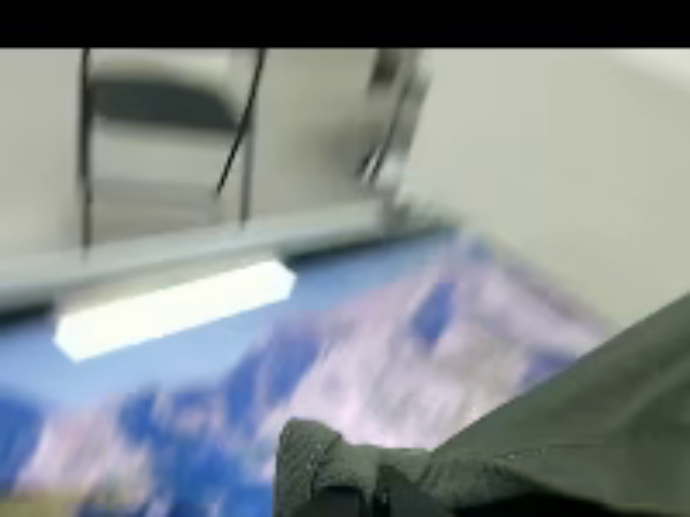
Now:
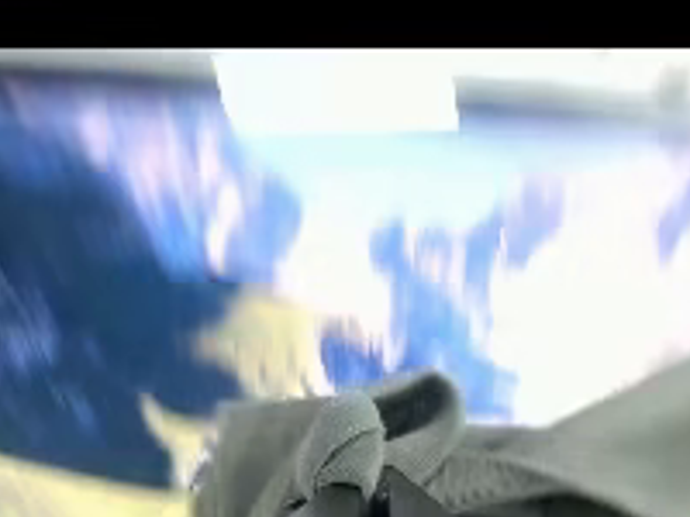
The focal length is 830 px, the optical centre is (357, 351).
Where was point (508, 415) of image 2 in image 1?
out of view
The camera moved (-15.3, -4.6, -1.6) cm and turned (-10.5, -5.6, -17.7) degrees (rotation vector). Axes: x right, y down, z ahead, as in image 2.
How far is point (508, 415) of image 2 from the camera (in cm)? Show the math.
Match in image 1: out of view, so can't triangulate
Depth ≈ 78.3 cm
